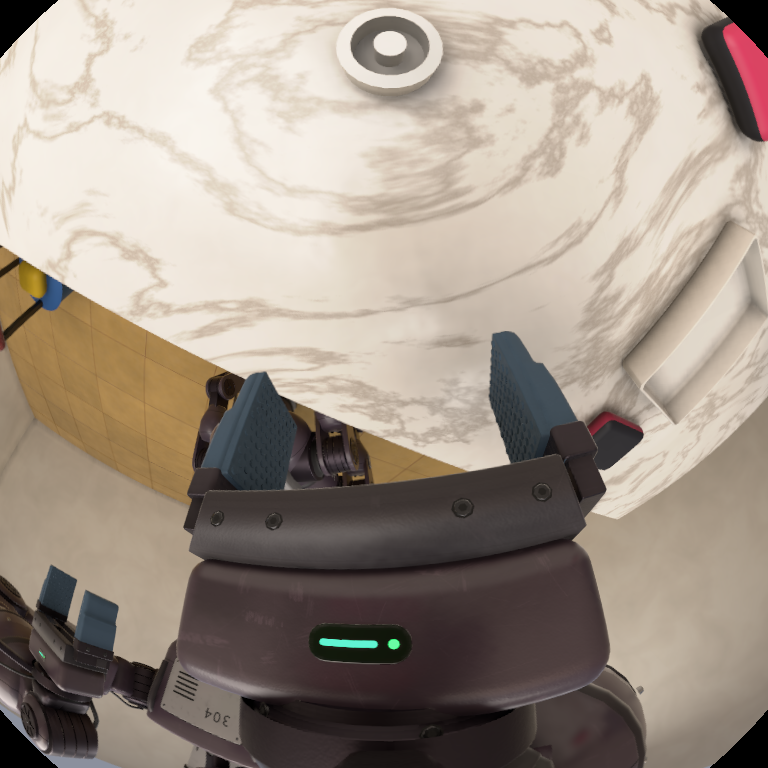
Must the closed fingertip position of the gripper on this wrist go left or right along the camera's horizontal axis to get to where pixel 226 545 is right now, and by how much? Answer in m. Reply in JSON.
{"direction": "left", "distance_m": 0.037}

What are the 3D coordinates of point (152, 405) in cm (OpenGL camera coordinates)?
(-129.1, -12.0, -134.8)

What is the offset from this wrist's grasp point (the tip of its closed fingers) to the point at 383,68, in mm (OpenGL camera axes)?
(0, 195, 17)

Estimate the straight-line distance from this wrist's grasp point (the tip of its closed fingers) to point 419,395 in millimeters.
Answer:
178

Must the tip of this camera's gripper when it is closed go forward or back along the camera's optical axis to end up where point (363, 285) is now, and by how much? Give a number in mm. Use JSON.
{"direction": "forward", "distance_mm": 95}

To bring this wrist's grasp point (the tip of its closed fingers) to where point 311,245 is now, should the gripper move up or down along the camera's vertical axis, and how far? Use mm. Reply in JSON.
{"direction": "up", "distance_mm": 102}

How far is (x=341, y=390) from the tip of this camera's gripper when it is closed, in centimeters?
17.3

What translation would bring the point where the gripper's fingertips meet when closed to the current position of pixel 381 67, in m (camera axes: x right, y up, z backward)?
(-0.001, 0.195, 0.018)

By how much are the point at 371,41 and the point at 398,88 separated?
0.048m

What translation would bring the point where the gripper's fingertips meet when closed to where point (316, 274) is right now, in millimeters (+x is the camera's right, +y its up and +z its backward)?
(-51, 85, -87)

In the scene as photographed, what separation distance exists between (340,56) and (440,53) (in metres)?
0.056

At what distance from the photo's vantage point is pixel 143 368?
1.173m

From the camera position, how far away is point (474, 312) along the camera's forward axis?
24.2cm

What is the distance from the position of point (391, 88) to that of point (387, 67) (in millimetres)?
28

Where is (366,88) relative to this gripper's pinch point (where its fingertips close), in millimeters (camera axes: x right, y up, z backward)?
(-10, 178, 11)

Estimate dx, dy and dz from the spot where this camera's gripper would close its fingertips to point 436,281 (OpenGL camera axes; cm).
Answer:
(4.1, 8.0, -9.3)

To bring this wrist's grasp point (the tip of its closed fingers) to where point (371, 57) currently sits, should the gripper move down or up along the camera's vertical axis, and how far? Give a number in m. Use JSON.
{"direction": "up", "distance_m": 0.201}

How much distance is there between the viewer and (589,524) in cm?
183.2

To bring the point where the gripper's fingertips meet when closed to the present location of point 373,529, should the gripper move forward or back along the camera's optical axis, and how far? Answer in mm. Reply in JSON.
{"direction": "back", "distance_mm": 73}

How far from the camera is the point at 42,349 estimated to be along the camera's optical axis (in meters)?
1.029
